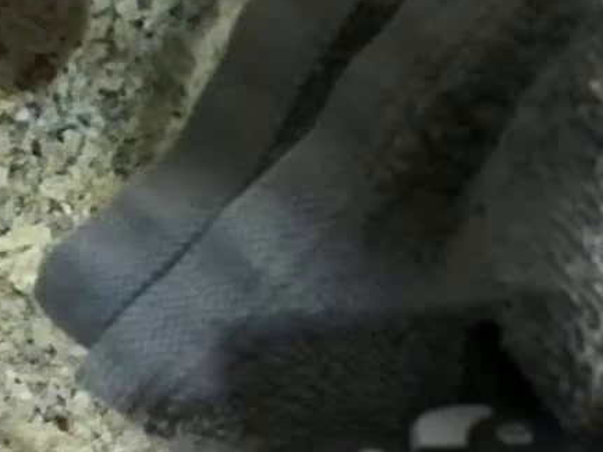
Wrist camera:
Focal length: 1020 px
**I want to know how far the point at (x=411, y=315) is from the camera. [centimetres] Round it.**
16

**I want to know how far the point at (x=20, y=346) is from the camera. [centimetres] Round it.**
42

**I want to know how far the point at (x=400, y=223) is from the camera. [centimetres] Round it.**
17

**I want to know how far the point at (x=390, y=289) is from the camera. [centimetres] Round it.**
16

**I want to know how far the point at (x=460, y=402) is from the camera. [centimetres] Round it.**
15

